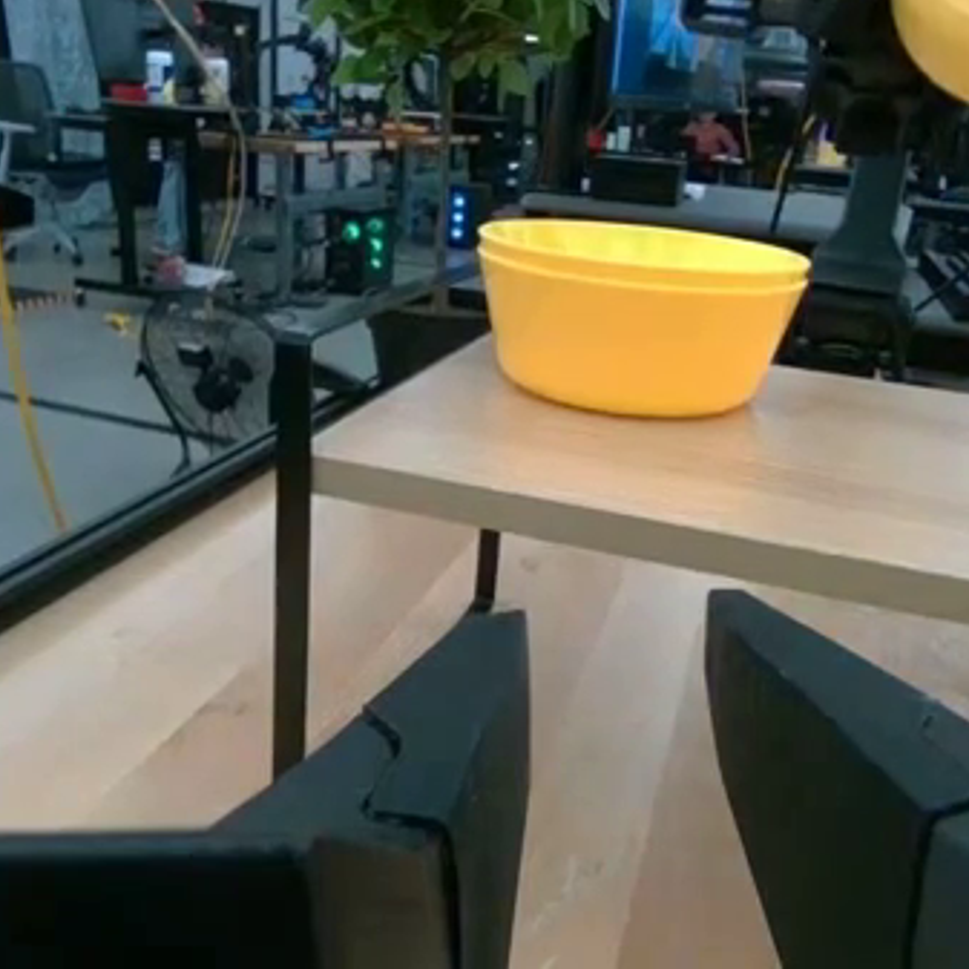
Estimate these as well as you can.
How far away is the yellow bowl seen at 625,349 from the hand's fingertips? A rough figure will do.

Close to 0.20 metres.

